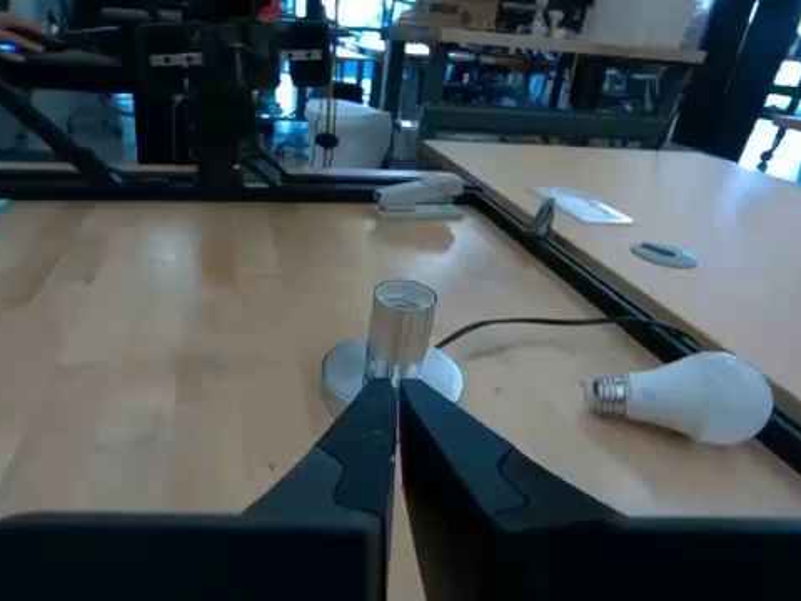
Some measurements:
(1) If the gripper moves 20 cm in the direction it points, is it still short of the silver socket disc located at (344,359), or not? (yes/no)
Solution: yes
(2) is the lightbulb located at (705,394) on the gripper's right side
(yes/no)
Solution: yes
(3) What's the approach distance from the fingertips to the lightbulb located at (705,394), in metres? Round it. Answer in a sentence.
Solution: Along the tool axis, the lightbulb located at (705,394) sits beyond the tool tip by 0.20 m.
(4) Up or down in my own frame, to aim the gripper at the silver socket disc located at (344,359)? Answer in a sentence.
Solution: For pointing at the silver socket disc located at (344,359), the required vertical shift in the gripper's own frame is down.
